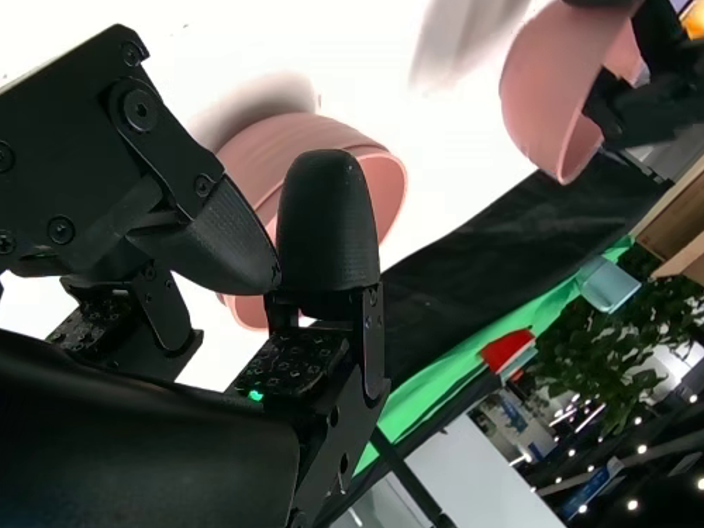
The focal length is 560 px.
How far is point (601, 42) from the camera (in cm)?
30.3
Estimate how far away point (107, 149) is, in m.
0.081
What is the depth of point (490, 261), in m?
0.884
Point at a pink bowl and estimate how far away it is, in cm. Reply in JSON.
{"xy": [558, 55], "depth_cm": 32.2}
